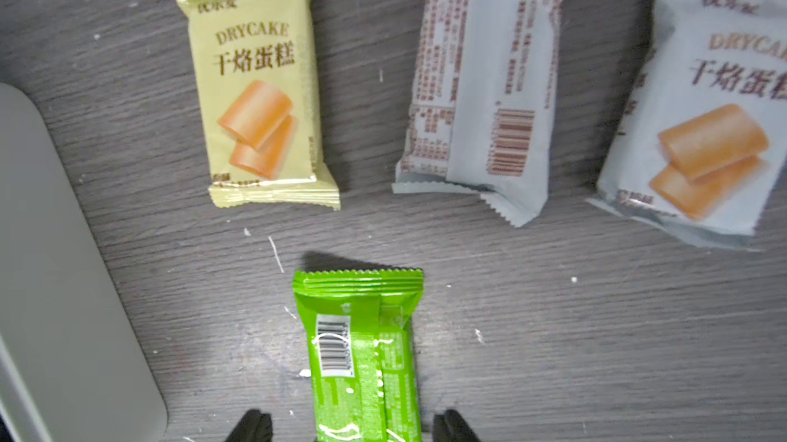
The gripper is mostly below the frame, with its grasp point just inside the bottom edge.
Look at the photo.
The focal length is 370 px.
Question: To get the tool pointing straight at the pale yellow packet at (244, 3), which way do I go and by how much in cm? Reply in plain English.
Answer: For a straight-on approach to the pale yellow packet at (244, 3), shift the end effector 4.3 cm to the left and 9.2 cm up.

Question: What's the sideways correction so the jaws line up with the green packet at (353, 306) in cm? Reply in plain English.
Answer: Centering the tool tip on the green packet at (353, 306) calls for a sideways translation of 0.5 cm to the left.

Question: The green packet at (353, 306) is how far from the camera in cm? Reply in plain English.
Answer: Judging by eye, the green packet at (353, 306) is 15.3 cm from the camera.

